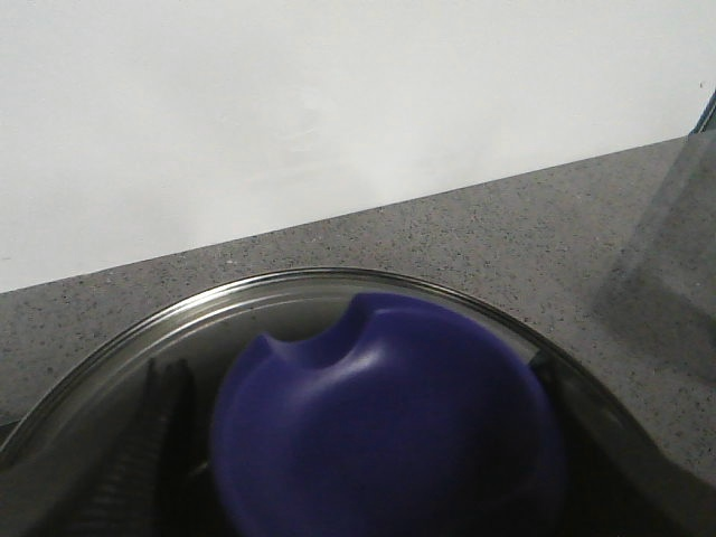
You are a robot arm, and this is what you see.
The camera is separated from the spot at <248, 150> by 37 centimetres.
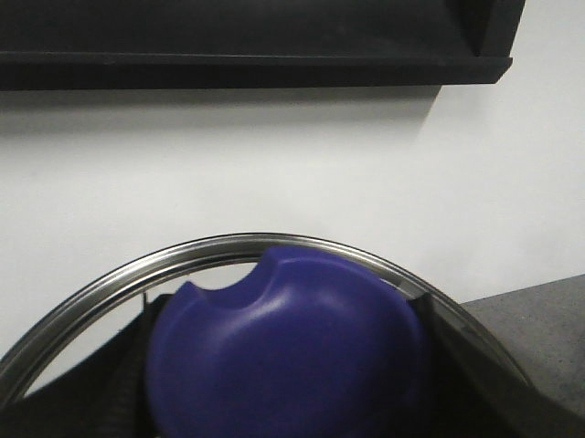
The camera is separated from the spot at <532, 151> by 55 centimetres.
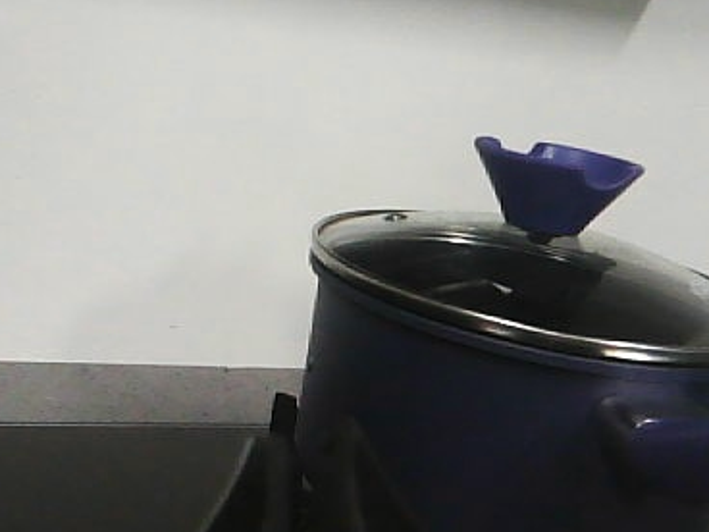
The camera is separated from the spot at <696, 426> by 26 centimetres.
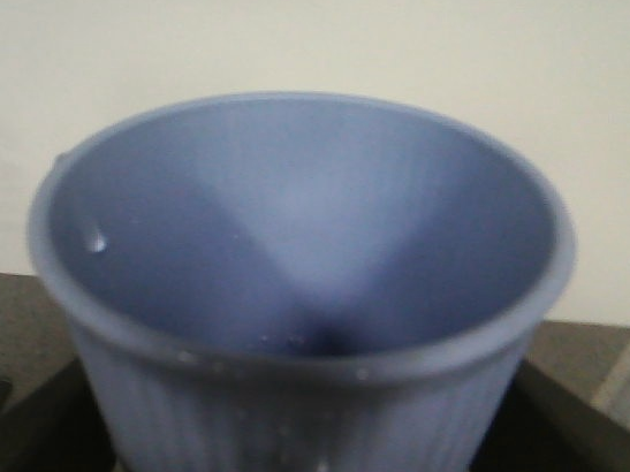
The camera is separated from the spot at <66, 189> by 8 centimetres.
